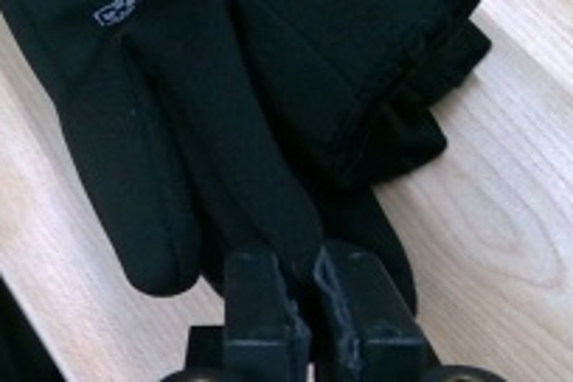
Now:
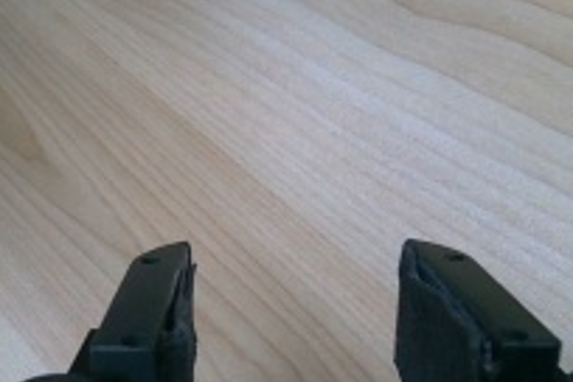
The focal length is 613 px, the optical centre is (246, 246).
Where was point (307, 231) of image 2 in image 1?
[560, 95]
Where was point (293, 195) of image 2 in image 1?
[548, 58]
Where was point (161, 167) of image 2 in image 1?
hidden
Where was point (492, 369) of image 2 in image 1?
on the gripper
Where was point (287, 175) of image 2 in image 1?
[543, 38]
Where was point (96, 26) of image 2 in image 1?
out of view
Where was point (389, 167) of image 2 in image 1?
out of view
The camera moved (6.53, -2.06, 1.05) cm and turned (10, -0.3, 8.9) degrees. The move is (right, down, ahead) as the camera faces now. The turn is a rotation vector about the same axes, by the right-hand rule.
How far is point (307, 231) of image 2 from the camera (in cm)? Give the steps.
Match in image 1: (560, 95)
Lens distortion: small
Without the rotation = (560, 95) rotated by (-10, 0.3, -8.9) degrees = (535, 159)
Shift in x = 535 - 307 = 228 px
Pixels from centre = 535 - 246 = 289 px
Depth = (focal length * move right - pixels from centre * move ahead) / shift = (613 * 6.53 - 289 * 1.05) / 228 = (4002.89 - 303.45) / 228 = 3699.44 / 228 = 16.2 cm
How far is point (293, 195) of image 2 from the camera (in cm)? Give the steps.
Match in image 1: (548, 58)
Lens distortion: small
Without the rotation = (548, 58) rotated by (-10, 0.3, -8.9) degrees = (516, 127)
Shift in x = 516 - 293 = 223 px
Pixels from centre = 516 - 246 = 270 px
Depth = (focal length * move right - pixels from centre * move ahead) / shift = (613 * 6.53 - 270 * 1.05) / 223 = (4002.89 - 283.5) / 223 = 3719.39 / 223 = 16.7 cm
